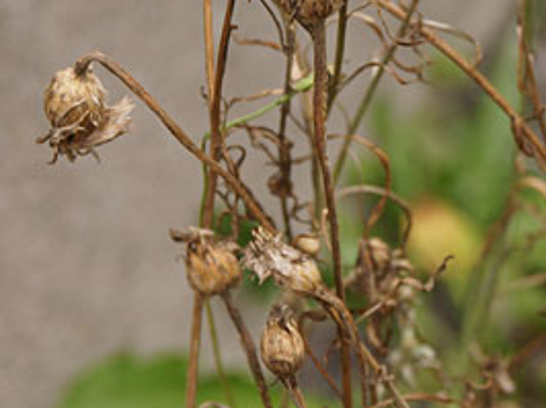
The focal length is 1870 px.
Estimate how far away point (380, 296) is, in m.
0.310
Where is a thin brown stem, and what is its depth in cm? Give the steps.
Position in the image: (177, 132)
Edge pixels: (91, 52), (274, 226)
Apparent size = √((274 - 91)² + (226 - 52)²) = 253 px
True size ≈ 3.8 cm
Distance = focal length × true size / apparent size = 1870 × 3.8 / 253 = 28.1 cm
